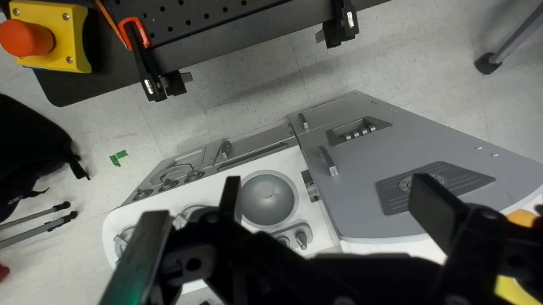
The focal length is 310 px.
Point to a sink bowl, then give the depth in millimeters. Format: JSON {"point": [268, 201], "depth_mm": 821}
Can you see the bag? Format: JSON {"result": true}
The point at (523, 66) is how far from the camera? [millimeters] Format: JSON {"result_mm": 1150}
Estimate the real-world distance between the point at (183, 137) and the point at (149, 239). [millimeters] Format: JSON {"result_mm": 1150}
